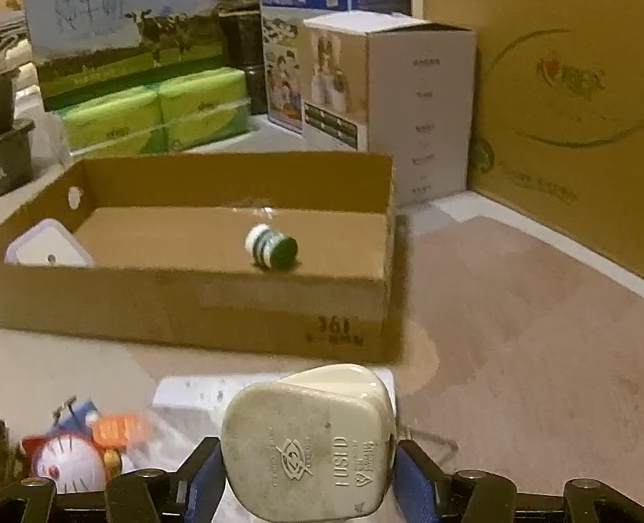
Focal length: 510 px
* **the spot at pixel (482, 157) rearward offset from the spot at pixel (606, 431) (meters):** 0.266
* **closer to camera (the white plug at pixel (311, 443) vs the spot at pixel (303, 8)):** white plug at pixel (311, 443)
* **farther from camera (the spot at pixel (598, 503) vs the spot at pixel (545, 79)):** spot at pixel (545, 79)
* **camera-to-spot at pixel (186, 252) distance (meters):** 0.467
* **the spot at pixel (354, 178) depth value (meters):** 0.495
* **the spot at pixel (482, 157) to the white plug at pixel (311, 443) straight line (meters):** 0.481
